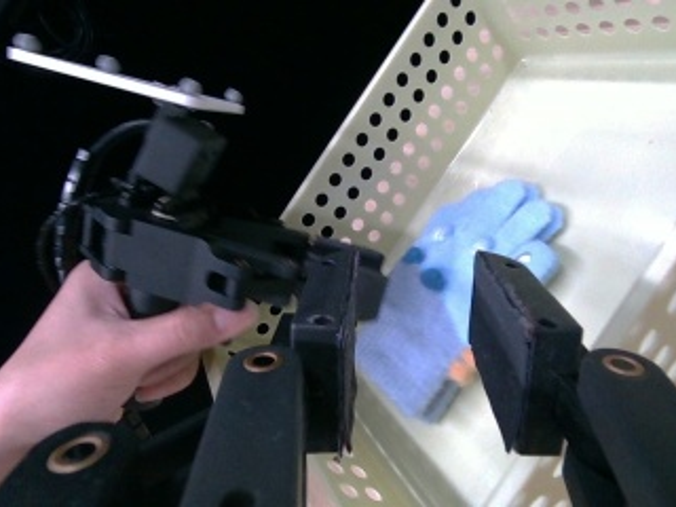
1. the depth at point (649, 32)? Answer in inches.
Roughly 8.8 in.
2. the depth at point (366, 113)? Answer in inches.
Roughly 11.0 in.
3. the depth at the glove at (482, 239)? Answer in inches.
Roughly 9.4 in.
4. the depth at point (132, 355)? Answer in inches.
Roughly 8.6 in.
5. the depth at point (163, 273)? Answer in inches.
Roughly 7.6 in.
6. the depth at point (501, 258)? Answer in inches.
Roughly 4.0 in.
